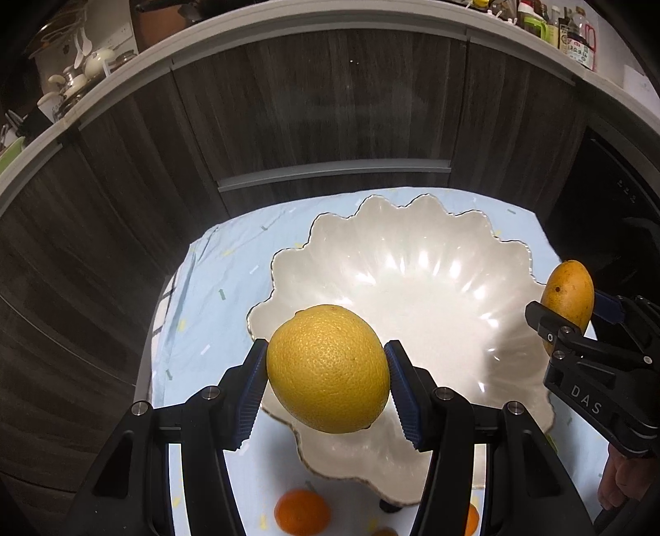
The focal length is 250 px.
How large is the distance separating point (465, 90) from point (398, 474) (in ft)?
2.052

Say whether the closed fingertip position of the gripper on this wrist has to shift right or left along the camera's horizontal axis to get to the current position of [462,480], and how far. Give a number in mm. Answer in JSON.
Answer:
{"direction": "right", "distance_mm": 30}

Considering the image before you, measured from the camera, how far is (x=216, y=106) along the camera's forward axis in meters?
0.393

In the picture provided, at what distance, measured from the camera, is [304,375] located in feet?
0.287

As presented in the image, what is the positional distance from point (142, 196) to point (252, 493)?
2.393 feet

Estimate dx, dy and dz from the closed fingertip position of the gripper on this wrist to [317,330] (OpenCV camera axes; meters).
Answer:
(-0.003, -0.016, -0.035)

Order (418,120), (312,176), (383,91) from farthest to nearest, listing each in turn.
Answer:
(312,176), (418,120), (383,91)

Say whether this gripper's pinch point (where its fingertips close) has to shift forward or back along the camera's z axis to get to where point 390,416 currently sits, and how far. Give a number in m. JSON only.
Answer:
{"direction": "forward", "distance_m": 0.063}

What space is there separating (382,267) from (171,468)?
0.315m

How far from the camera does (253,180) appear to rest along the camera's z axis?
555 millimetres

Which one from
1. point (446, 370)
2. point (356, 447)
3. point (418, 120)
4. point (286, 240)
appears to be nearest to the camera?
point (356, 447)

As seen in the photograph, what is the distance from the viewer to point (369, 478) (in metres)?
0.128

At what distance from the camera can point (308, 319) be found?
0.100 meters

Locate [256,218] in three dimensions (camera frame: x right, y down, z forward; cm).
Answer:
(-10.4, -9.3, 35.8)

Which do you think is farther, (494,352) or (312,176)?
(312,176)

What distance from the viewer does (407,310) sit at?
251mm

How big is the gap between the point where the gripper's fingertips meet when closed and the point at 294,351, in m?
0.041

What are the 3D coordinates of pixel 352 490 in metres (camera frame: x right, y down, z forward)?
(0.021, 0.179, 0.162)

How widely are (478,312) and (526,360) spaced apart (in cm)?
7.7

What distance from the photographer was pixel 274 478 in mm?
171

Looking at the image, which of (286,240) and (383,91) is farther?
(383,91)

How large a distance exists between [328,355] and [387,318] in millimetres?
171

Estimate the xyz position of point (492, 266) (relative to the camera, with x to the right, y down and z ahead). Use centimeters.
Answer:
(17.9, -1.5, 23.3)

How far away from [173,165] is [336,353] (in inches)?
24.80

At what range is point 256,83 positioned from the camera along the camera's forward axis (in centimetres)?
36.5

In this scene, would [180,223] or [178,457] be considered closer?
[178,457]

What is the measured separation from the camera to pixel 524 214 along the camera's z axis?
305mm
